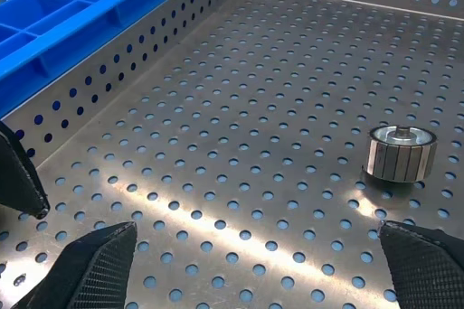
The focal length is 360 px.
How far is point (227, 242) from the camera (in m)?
0.212
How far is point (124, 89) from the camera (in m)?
0.315
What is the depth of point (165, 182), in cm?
24.8
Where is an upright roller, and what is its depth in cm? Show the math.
Pixel: (402, 153)
Edges: (397, 183), (405, 126)
Span in the image = √((405 − 397)² + (183 − 126)²) = 58 px
Actual span ≈ 3.6 cm
Distance from the camera = focal length × actual span ÷ span in the image = 360 × 3.6 ÷ 58 = 22.3 cm
